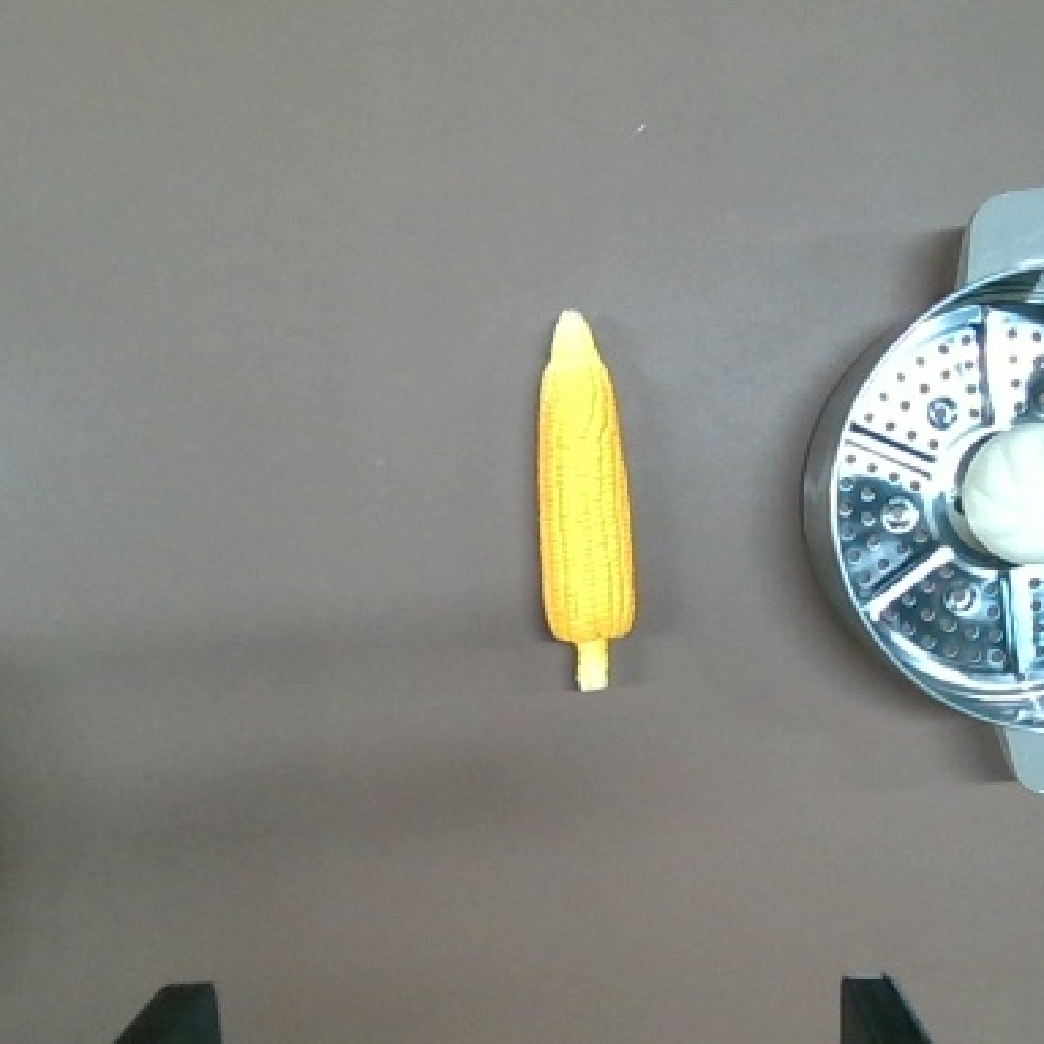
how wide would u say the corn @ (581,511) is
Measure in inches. Around 2 in, I'd say.
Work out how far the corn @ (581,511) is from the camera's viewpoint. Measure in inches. Around 22 in.
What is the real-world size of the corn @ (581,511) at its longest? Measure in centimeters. around 21 cm
